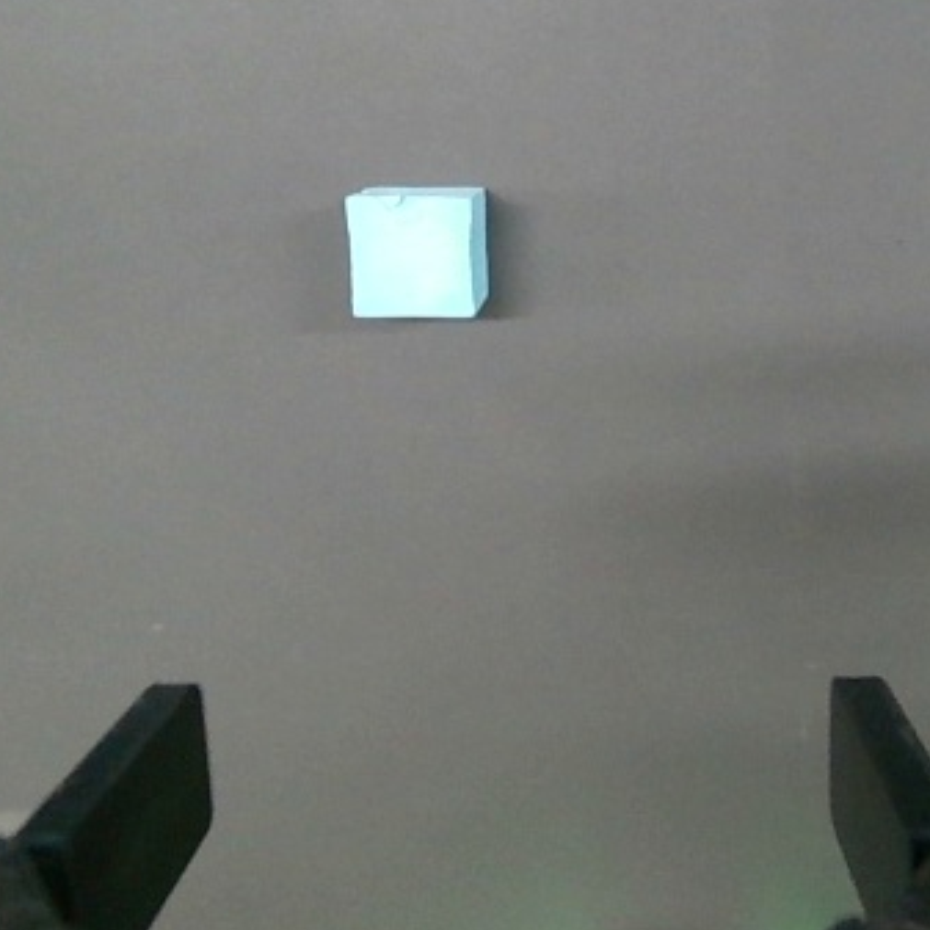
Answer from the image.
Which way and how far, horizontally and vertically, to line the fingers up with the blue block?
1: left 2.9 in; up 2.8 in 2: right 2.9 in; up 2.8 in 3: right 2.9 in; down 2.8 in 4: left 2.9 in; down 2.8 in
1
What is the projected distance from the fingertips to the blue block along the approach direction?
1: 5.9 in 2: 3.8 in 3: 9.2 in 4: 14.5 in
4
